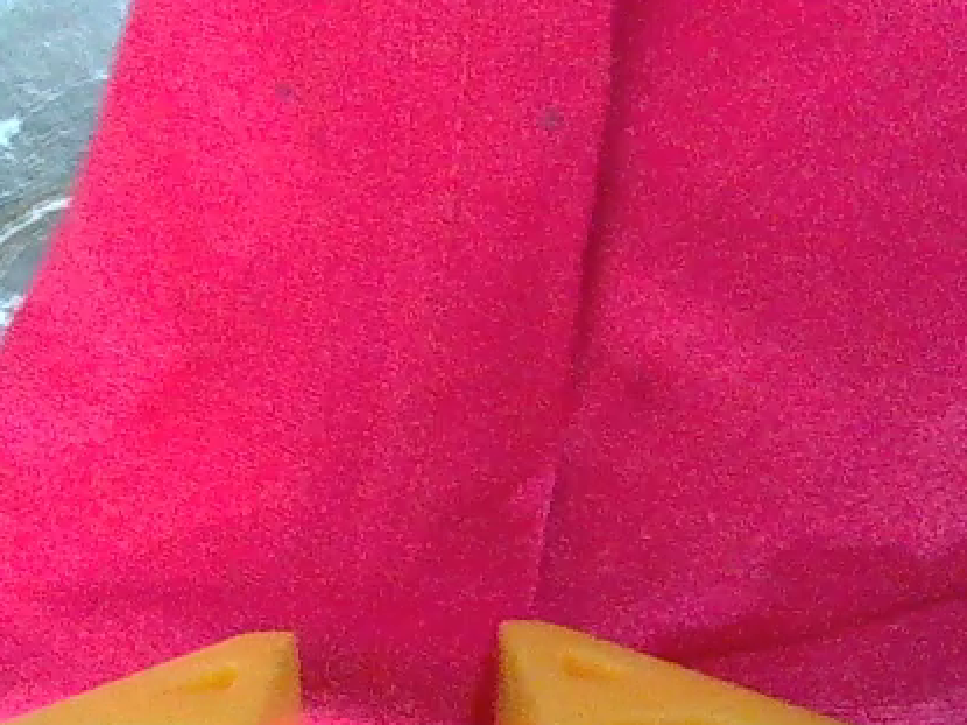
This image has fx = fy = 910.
Query: Tell me the along-axis distance from the gripper's tips to the cloth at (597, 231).
(a) 2.3 cm
(b) 4.3 cm
Result: (a) 2.3 cm
Query: In the end effector's frame, what is the left/right and up/down move toward the cloth?
(a) 2.1 cm to the left, 4.0 cm up
(b) 2.1 cm to the right, 4.0 cm down
(c) 2.1 cm to the right, 4.0 cm up
(d) 2.1 cm to the left, 4.0 cm down
Result: (c) 2.1 cm to the right, 4.0 cm up
